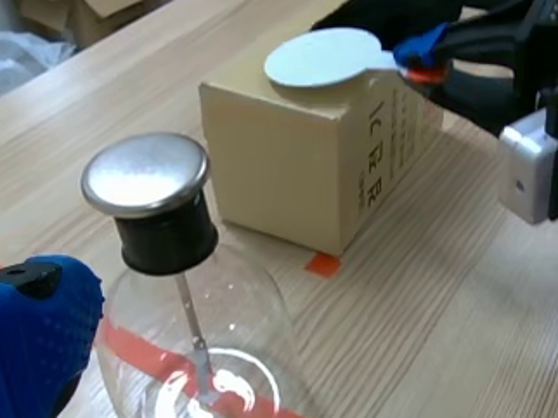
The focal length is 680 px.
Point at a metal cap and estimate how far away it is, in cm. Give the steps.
Position in the image: (144, 176)
Opposite edges: (86, 196), (207, 155)
Span in the image = √((207 - 86)² + (196 - 155)²) = 128 px
Real span ≈ 4.7 cm
Distance = focal length × real span / span in the image = 680 × 4.7 / 128 = 25.0 cm
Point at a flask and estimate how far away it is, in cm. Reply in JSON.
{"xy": [194, 340], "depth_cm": 28.9}
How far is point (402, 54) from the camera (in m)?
0.37
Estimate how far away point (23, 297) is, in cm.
9.2
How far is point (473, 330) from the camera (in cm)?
38.6
